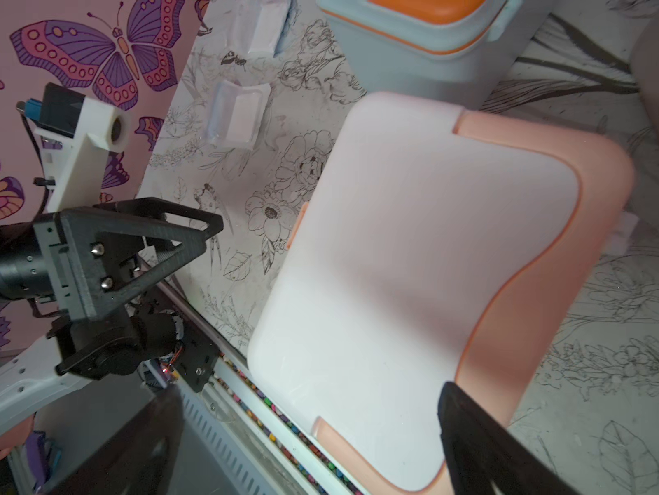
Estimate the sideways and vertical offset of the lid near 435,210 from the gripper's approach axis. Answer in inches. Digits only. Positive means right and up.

(2.8, 1.3)

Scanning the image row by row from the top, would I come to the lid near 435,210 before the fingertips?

yes

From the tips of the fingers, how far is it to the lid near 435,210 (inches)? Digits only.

4.6

